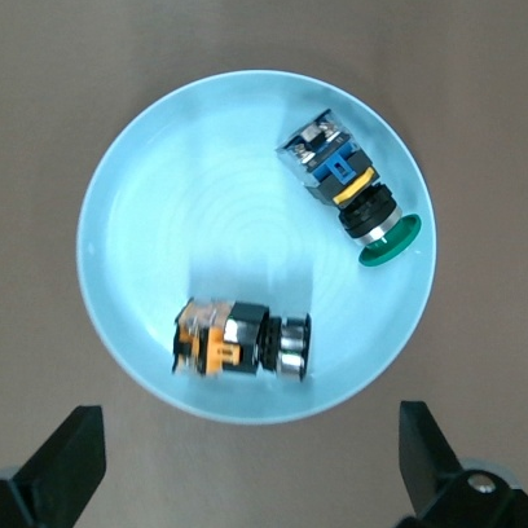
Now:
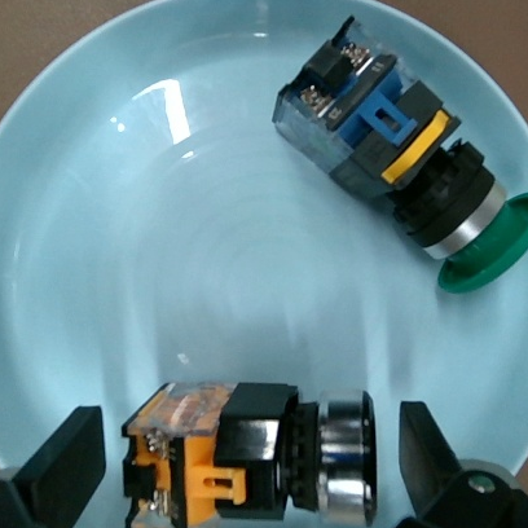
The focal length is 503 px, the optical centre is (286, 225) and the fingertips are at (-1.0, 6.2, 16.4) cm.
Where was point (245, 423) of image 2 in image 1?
[241, 323]
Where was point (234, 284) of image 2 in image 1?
[240, 244]
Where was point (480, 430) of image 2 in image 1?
[370, 345]
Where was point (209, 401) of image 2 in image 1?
[219, 309]
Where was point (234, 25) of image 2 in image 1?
[259, 90]
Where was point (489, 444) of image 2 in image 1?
[373, 353]
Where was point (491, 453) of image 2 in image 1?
[373, 358]
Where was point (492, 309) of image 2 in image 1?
[388, 278]
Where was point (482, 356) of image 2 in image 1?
[378, 304]
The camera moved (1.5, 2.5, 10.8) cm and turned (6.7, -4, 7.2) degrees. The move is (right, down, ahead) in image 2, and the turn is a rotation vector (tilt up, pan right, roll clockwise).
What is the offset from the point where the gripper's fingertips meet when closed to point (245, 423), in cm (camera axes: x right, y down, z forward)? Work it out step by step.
Same point in image 1: (241, 323)
Lens distortion: small
Without the rotation = (241, 323) rotated by (-6.7, 4, -7.2) degrees = (292, 388)
Disparity in x = 292 - 245 = 47 px
Pixels from centre = 292 - 286 = 6 px
Depth = (focal length * move right - pixels from centre * move ahead) / disparity = (503 * 1.5 - 6 * 10.8) / 47 = (754.5 - 64.8) / 47 = 689.7 / 47 = 14.7 cm
Right of the camera = (x - centre x) * depth / focal length = (245 - 286) * 14.7 / 503 = -1.2 cm
Down from the camera = (y - centre y) * depth / focal length = (423 - 225) * 14.7 / 503 = 5.8 cm
Offset = (right, down, depth) - fingertips = (-1.2, 5.8, 14.7) - (-1.0, 6.2, 16.4) = (-0.2, -0.4, -1.7) cm
Is that point where the fingertips would close? yes
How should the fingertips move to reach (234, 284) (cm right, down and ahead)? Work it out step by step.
Same point in image 1: (240, 244)
Lens distortion: small
Without the rotation = (240, 244) rotated by (-6.7, 4, -7.2) degrees = (281, 307)
Disparity in x = 281 - 234 = 47 px
Pixels from centre = 281 - 286 = -5 px
Depth = (focal length * move right - pixels from centre * move ahead) / disparity = (503 * 1.5 - (-5) * 10.8) / 47 = (754.5 - (-54)) / 47 = 808.5 / 47 = 17.2 cm
Right of the camera = (x - centre x) * depth / focal length = (234 - 286) * 17.2 / 503 = -1.8 cm
Down from the camera = (y - centre y) * depth / focal length = (284 - 225) * 17.2 / 503 = 2.0 cm
Offset = (right, down, depth) - fingertips = (-1.8, 2.0, 17.2) - (-1.0, 6.2, 16.4) = (-0.8, -4.2, 0.8) cm
Is that point where the fingertips would close? no
